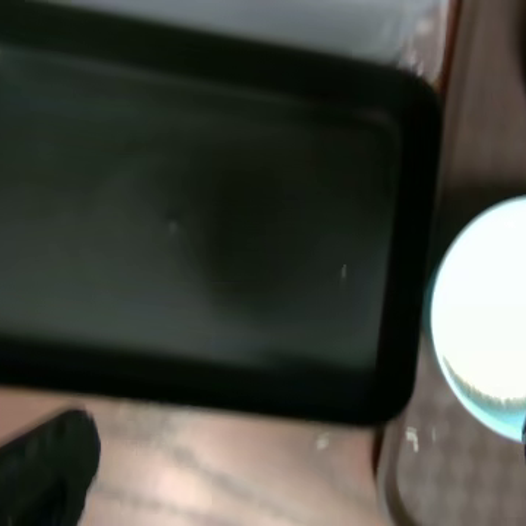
(1) Fingertips: closer than 10 centimetres to the black tray at pixel <140, 212>? (Y/N)
Solution: N
